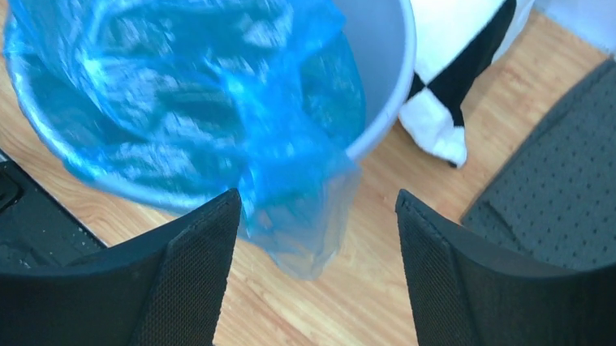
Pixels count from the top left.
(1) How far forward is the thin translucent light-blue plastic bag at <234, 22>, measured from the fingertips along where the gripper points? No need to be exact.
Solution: 12 centimetres
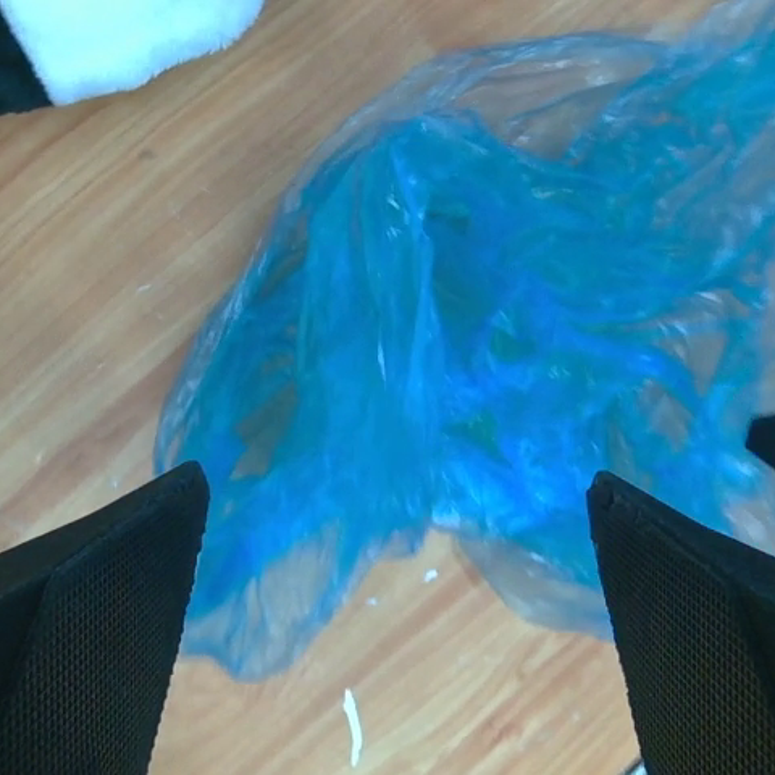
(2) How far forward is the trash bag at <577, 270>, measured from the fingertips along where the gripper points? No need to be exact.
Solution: 10 centimetres
